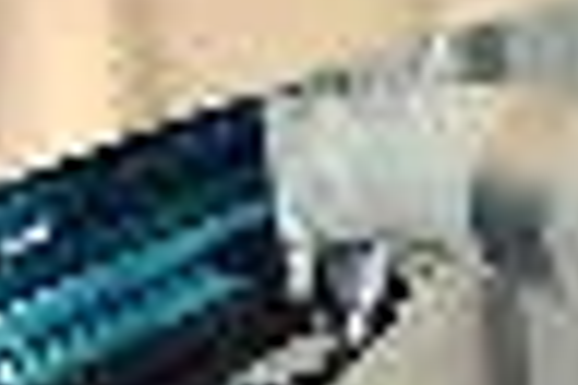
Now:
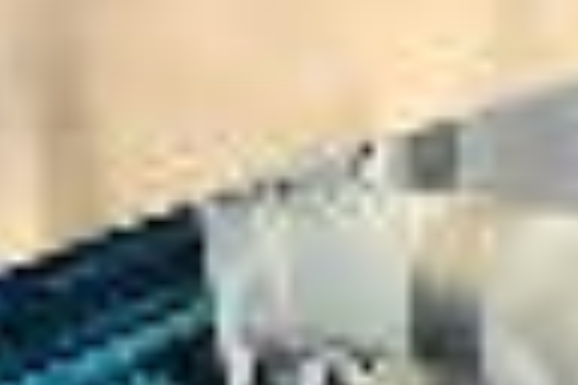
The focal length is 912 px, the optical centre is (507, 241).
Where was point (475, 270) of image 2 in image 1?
[539, 166]
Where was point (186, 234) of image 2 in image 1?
[245, 126]
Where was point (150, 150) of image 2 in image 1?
[208, 35]
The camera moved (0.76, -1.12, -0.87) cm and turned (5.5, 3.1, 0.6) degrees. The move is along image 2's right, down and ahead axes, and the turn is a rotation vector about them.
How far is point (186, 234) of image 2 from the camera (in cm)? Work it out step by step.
Same point in image 1: (245, 126)
Lens distortion: too large to triangulate
Depth ≈ 45.0 cm
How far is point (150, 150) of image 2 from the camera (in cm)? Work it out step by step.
Same point in image 1: (208, 35)
Lens distortion: too large to triangulate
Depth ≈ 38.2 cm
